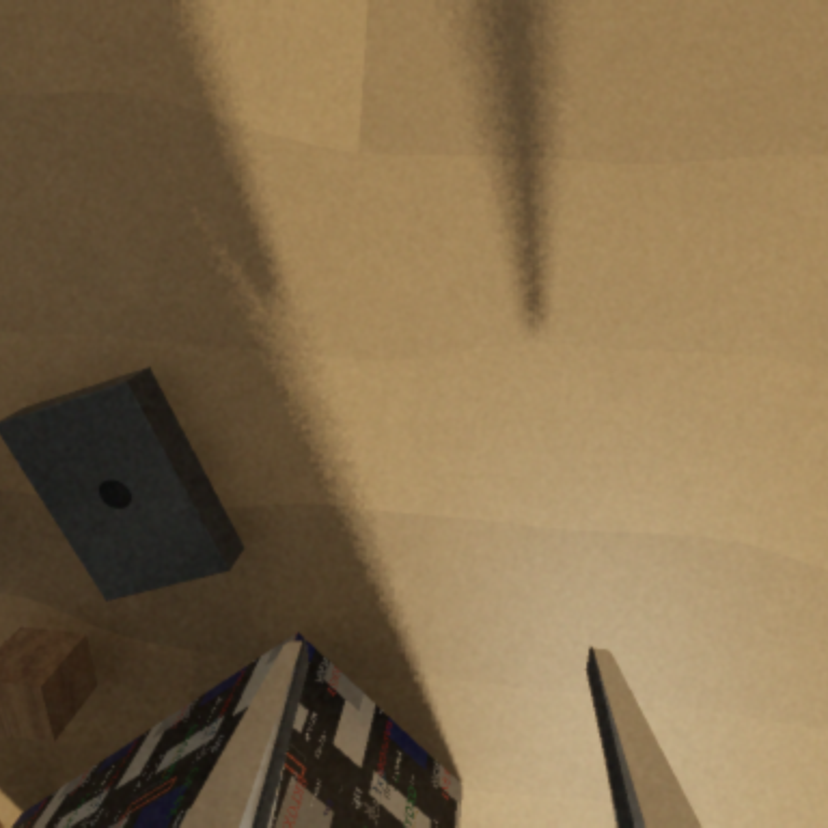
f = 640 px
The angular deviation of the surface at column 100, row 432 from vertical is 90 degrees.
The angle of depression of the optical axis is 66 degrees.
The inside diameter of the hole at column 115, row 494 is 10 mm.
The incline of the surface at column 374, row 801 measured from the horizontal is 90 degrees.
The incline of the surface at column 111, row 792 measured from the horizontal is 90 degrees.
